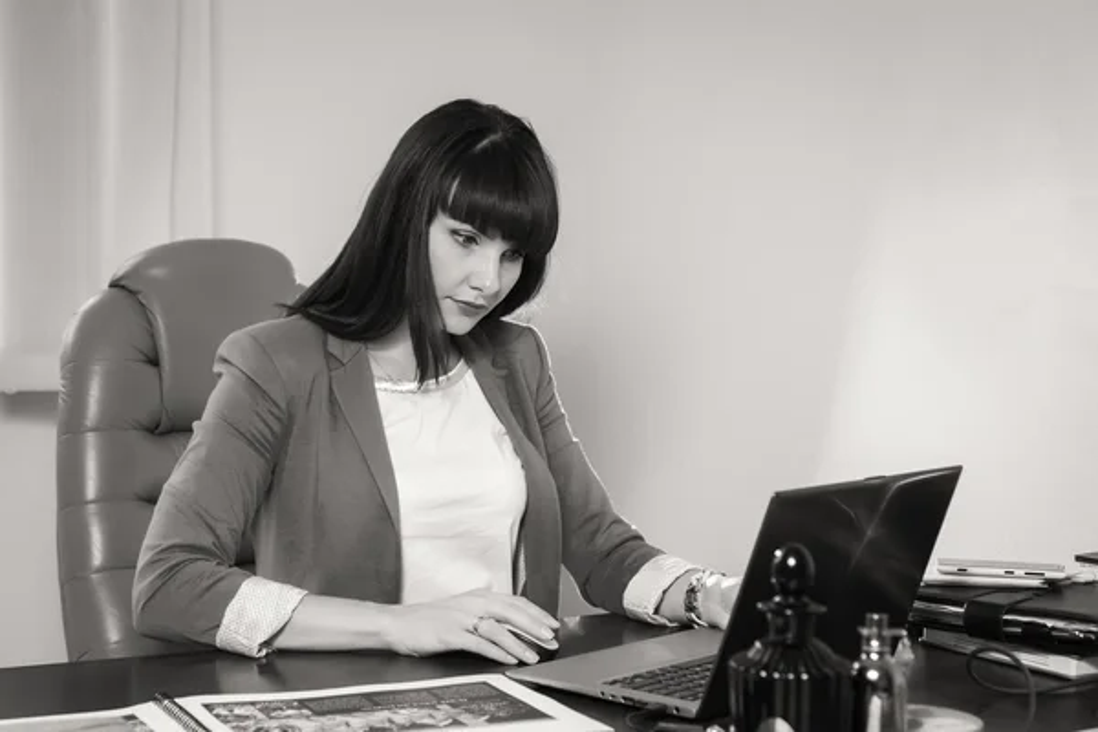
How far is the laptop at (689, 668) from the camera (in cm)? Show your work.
Endpoints: (591, 697), (960, 466)
Real size ≈ 35.5 cm
Size in the image = sqrt((960 - 591)^2 + (697 - 466)^2) = 435 px
Focal length ≈ 1400 px
Depth = focal length * real size / size in the image = 1400 * 35.5 / 435 = 114.3 cm
